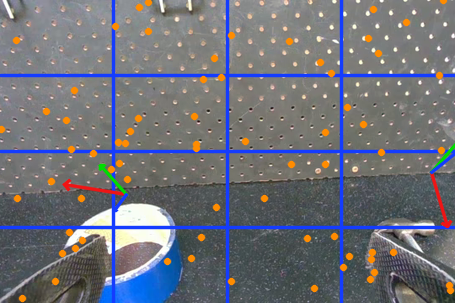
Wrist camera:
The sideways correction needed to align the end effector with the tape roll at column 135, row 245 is 11.2cm left.
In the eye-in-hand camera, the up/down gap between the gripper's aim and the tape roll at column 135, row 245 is 14.9cm down.
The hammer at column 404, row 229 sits 25.9cm from the gripper's fingertips.
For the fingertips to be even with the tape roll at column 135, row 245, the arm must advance 13.5cm.
